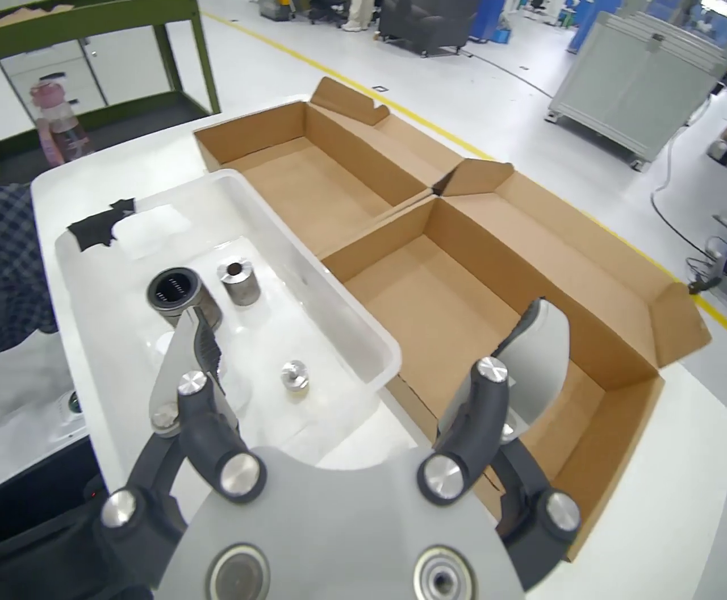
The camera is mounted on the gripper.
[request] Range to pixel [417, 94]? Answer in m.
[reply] approximately 2.420m
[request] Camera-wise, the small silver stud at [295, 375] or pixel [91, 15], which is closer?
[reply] the small silver stud at [295, 375]
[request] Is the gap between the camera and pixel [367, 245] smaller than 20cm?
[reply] no
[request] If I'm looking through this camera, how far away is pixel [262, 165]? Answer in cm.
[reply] approximately 48.5cm
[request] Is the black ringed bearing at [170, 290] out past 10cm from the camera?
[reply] yes
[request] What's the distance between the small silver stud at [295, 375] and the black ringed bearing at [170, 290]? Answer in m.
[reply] approximately 0.158m
